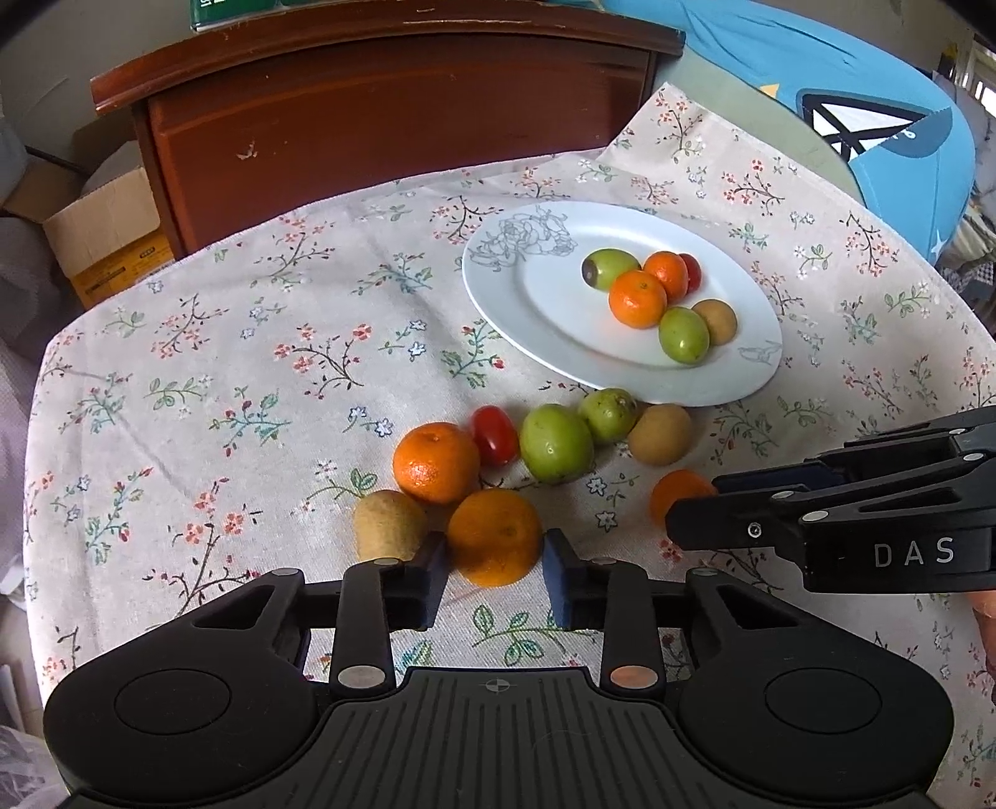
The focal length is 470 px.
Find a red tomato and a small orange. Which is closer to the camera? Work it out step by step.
Red tomato: at (492, 430), depth ≈ 19.1 cm
Small orange: at (437, 462), depth ≈ 16.7 cm
Depths: 16.7 < 19.1
Closer: small orange
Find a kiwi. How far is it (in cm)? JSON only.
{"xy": [389, 521], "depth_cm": 15.4}
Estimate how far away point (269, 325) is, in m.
0.241
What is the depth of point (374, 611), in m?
0.080
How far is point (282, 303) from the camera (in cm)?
25.1
